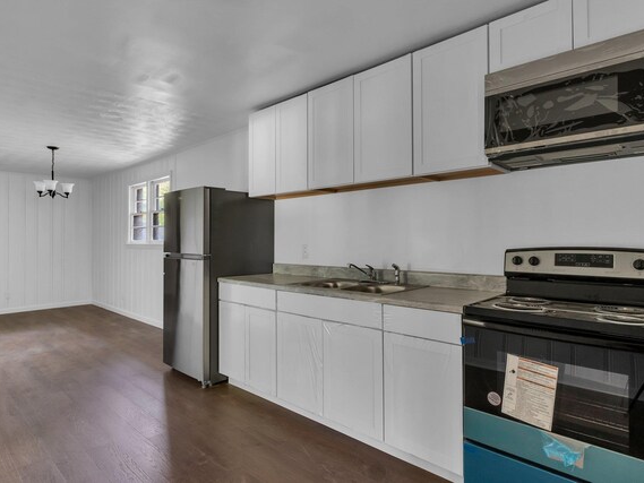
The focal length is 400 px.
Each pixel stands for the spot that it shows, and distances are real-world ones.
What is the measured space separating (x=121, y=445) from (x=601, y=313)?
2.78 metres

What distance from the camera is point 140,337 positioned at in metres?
5.28

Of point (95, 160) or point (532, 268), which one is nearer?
point (532, 268)

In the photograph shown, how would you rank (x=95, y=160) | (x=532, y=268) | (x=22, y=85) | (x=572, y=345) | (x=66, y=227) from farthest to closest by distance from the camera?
1. (x=66, y=227)
2. (x=95, y=160)
3. (x=22, y=85)
4. (x=532, y=268)
5. (x=572, y=345)

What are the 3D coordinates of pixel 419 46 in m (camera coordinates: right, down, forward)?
(0.62, -1.24, 2.53)

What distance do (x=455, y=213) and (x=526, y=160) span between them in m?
0.61

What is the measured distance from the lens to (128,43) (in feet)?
8.14

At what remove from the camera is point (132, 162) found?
20.3 ft

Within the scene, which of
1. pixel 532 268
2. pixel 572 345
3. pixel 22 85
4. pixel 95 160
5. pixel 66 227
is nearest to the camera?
pixel 572 345

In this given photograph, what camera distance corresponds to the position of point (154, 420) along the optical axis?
2871mm

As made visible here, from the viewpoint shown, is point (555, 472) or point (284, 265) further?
point (284, 265)

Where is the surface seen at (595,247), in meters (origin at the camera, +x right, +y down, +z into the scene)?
(1.45, 0.03, 2.10)

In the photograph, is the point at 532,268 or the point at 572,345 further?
the point at 532,268

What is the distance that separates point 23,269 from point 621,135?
341 inches

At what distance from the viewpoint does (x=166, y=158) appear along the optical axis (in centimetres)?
576

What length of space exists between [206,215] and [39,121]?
7.15 ft

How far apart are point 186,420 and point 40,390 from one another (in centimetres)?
156

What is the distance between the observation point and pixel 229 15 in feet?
7.14

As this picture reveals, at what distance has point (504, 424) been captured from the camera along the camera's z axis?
1.78 meters

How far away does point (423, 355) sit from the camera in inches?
83.5

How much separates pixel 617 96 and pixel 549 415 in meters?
1.39

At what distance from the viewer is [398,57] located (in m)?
2.66

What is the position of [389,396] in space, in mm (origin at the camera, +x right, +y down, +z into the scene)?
(390, 890, 2279)
